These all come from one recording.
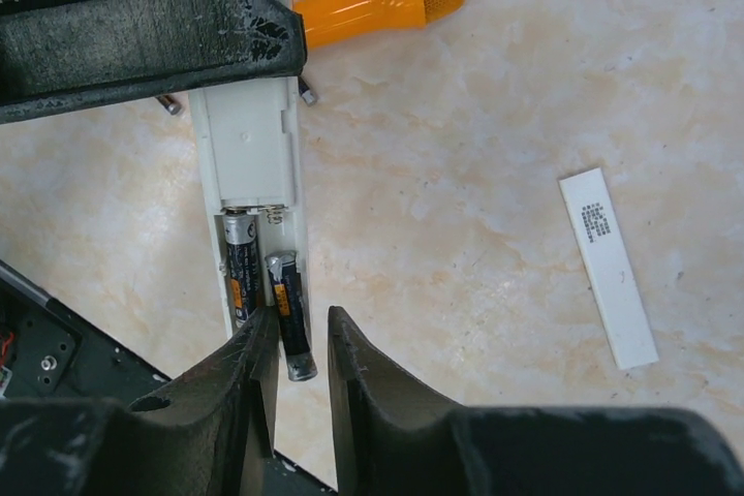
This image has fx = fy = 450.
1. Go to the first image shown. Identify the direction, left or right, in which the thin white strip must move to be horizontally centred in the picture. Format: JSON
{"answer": "left"}
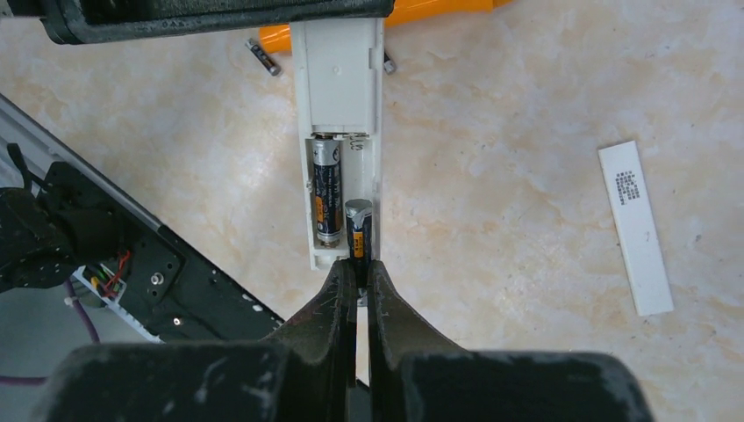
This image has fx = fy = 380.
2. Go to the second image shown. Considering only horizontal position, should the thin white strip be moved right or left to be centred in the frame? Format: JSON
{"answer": "left"}
